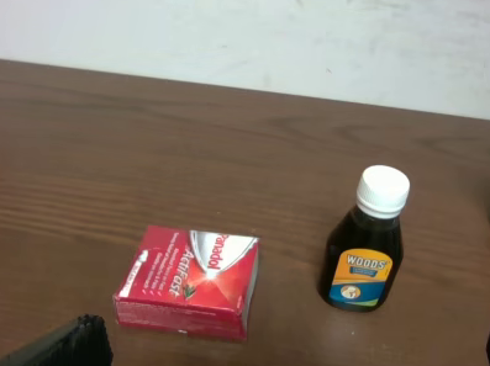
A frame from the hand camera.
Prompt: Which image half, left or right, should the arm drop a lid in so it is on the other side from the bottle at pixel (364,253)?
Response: Left

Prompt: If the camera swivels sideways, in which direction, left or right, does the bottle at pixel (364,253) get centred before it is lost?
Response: Right

